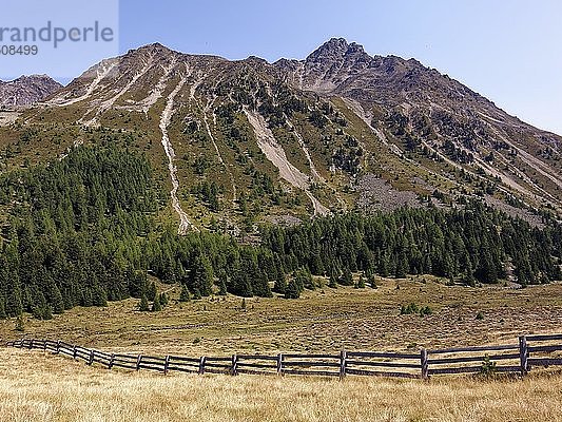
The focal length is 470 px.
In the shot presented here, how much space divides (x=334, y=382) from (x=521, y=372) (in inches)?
312

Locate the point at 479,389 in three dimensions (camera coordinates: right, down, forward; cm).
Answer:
(714, 645, 1684)

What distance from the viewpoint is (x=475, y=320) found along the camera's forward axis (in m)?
63.3

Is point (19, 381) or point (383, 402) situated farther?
point (19, 381)

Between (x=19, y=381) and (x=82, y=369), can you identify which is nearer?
(x=19, y=381)

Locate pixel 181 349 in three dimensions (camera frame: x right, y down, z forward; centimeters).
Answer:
(-998, 1399, 4673)

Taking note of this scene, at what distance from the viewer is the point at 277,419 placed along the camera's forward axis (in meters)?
12.8

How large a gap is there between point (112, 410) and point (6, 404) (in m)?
3.61

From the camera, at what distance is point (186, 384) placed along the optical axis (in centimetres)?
2212

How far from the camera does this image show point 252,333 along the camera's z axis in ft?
195

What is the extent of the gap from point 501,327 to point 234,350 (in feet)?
95.8

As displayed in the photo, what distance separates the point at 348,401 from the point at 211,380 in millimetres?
11061

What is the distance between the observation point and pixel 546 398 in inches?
559

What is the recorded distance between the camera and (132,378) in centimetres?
2835

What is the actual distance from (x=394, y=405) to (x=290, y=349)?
30259mm

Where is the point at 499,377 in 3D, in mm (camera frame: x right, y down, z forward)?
(9259, 7063, 19842)

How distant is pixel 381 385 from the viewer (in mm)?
19695

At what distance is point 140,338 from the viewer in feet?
195

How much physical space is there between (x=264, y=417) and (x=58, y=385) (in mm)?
15521

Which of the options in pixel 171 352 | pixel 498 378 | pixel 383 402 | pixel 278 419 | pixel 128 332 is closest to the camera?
pixel 278 419

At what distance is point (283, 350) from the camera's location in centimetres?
4303

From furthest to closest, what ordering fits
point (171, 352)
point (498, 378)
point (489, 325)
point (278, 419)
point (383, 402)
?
point (489, 325), point (171, 352), point (498, 378), point (383, 402), point (278, 419)

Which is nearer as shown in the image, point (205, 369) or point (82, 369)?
point (205, 369)
